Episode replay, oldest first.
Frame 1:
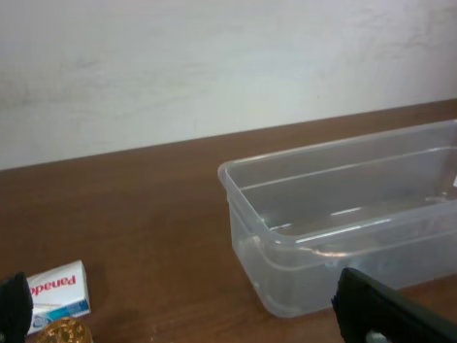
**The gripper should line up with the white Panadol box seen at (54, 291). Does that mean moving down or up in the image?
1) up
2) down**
2) down

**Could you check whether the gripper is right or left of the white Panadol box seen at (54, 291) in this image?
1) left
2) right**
2) right

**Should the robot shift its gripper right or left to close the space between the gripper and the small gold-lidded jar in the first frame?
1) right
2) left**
2) left

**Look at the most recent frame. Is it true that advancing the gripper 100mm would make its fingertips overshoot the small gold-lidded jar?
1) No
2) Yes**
2) Yes

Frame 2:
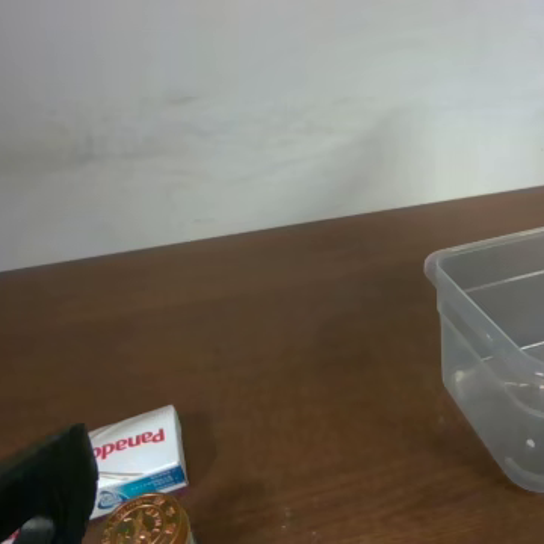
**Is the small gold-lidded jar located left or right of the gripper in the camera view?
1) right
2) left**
2) left

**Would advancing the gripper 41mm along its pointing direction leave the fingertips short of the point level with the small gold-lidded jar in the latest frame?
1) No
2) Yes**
2) Yes

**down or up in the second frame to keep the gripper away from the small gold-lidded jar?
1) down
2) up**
2) up

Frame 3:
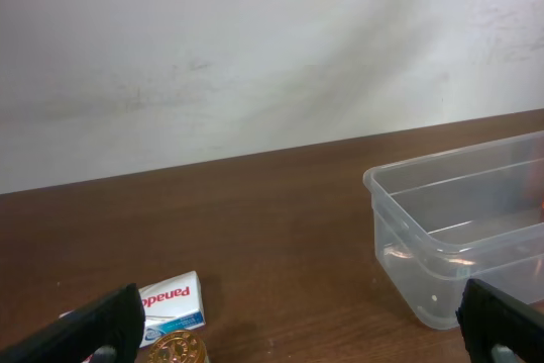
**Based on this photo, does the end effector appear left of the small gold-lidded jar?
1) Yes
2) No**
2) No

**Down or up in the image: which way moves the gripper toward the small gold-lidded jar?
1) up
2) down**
2) down

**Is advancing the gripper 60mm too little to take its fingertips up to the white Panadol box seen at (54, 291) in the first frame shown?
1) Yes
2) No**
1) Yes

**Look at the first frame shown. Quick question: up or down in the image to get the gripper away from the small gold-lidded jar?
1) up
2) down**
1) up

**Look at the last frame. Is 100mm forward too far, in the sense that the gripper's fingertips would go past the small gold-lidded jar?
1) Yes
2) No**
1) Yes

